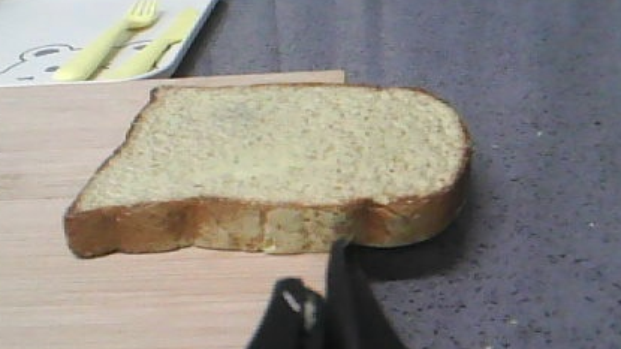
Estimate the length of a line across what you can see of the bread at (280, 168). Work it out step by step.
Physical size ≈ 14.0 cm
Edge pixels: (96, 172), (469, 164)
Apparent size = √((469 - 96)² + (172 - 164)²) = 373 px
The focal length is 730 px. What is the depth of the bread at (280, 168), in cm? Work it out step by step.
Depth = focal length × physical size / apparent size = 730 × 14.0 / 373 = 27.4 cm
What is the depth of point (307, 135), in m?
0.296
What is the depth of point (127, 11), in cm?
57.3
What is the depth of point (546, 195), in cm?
30.8
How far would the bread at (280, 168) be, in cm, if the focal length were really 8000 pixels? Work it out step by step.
Depth = focal length × physical size / apparent size = 8000 × 14.0 / 373 = 300.3 cm
